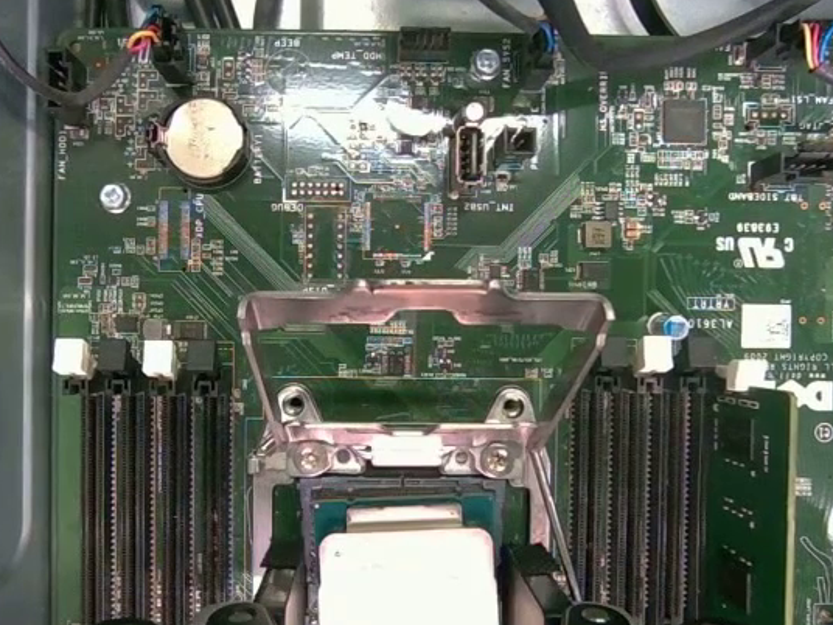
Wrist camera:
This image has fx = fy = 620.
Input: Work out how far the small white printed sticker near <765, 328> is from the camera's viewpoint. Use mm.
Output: About 160 millimeters.
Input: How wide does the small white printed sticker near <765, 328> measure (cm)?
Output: Probably around 1.4 centimeters.
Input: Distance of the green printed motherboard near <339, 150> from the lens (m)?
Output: About 0.159 meters from the camera.
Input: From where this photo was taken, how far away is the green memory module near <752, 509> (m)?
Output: Roughly 0.137 meters from the viewpoint.
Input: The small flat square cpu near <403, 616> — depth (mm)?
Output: The camera is 140 millimeters from the small flat square cpu near <403, 616>.
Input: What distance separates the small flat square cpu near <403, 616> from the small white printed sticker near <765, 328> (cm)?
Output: 11.8 centimeters or so.
